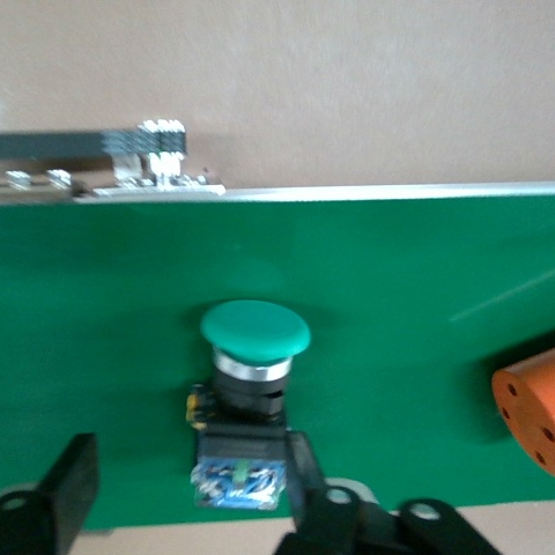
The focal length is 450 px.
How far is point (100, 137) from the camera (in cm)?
17.7
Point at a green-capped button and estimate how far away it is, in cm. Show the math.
Position in the image: (258, 332)
Edges: (201, 332), (309, 332)
Size in pixels = 309 - 201 = 108 px
True size ≈ 4.0 cm
Distance = focal length × true size / size in pixels = 450 × 4.0 / 108 = 16.7 cm
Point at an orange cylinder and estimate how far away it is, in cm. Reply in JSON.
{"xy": [541, 390], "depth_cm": 17.0}
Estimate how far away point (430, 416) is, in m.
0.194
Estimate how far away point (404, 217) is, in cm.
16.7
